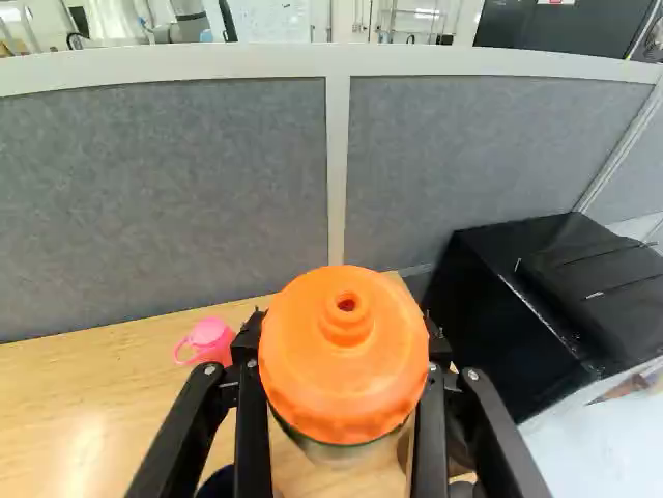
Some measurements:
depth of the spot at pixel (232,369)
A) 12.5cm
B) 3.1cm
C) 6.2cm
D) 25.3cm
=> A) 12.5cm
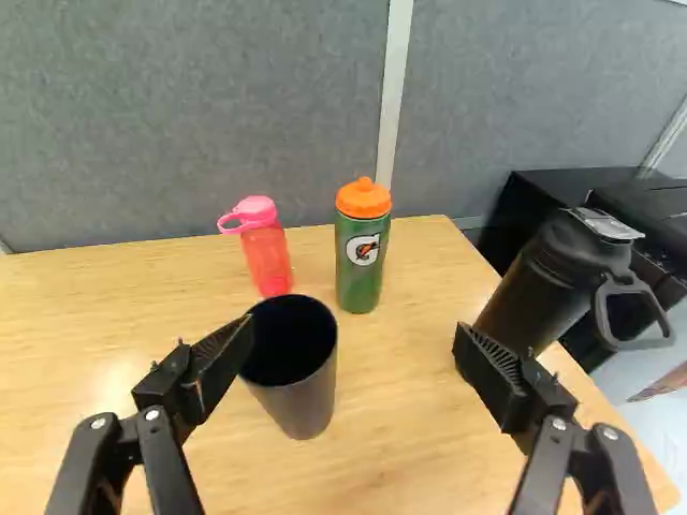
depth of the spot at pixel (210,294)
A) 21.7cm
B) 206.7cm
C) 46.0cm
D) 97.5cm
=> C) 46.0cm
